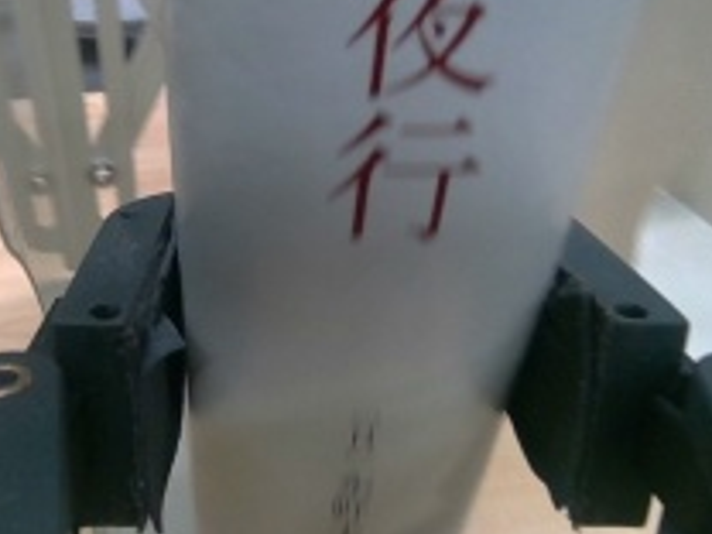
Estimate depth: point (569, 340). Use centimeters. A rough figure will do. The camera is 8 cm from point (569, 340).
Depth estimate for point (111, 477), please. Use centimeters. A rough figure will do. Around 7 cm.
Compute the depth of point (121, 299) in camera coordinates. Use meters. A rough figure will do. The depth is 0.07 m.
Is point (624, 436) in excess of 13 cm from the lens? no
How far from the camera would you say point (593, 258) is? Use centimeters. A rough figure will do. It's 9 cm away.
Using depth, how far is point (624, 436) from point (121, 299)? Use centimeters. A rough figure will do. Roughly 5 cm in a straight line.
